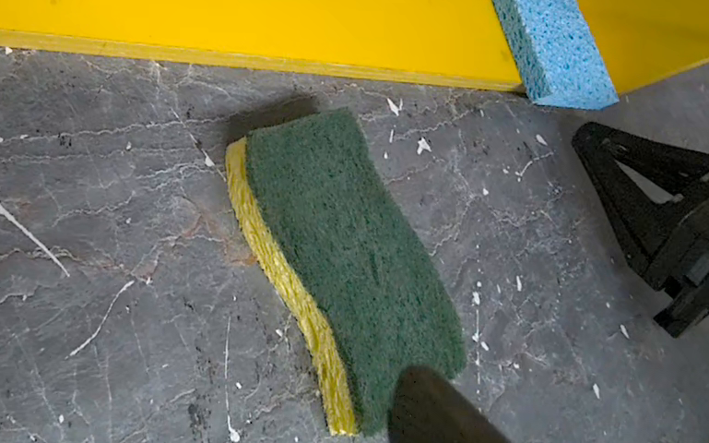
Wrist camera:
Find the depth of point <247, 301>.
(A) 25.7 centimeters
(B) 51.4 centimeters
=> (A) 25.7 centimeters
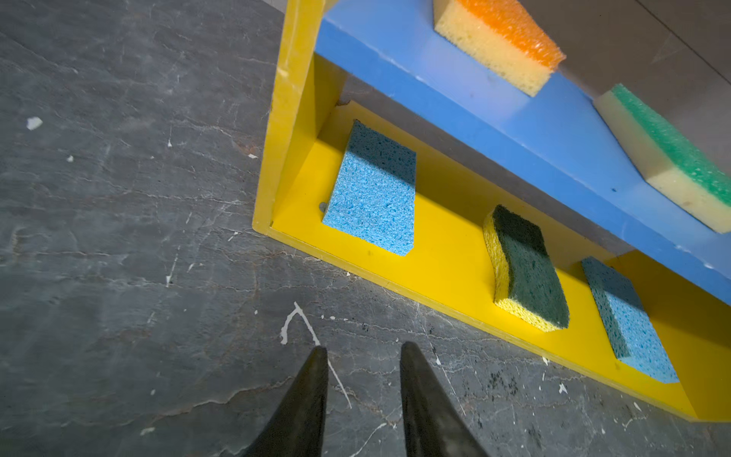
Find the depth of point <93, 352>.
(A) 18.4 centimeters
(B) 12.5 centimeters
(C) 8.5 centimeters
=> (B) 12.5 centimeters
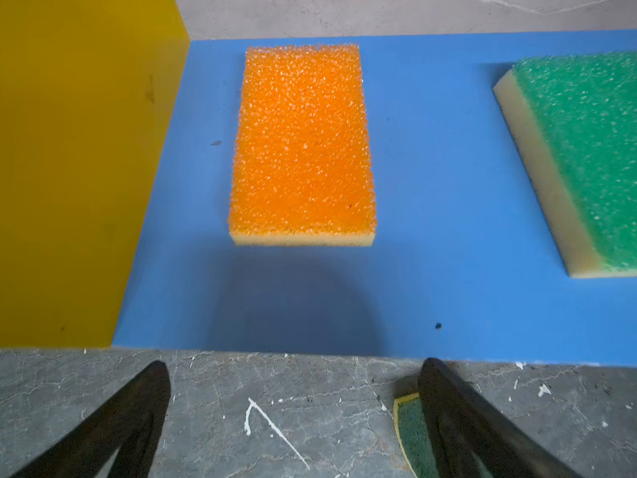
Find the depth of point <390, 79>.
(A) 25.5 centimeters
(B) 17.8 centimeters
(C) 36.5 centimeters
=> (B) 17.8 centimeters
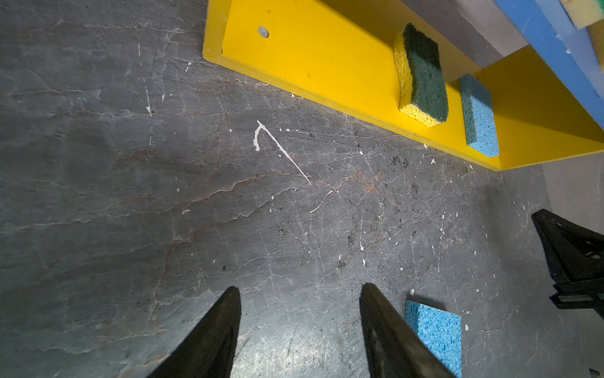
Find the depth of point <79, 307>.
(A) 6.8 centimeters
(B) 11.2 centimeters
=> (B) 11.2 centimeters
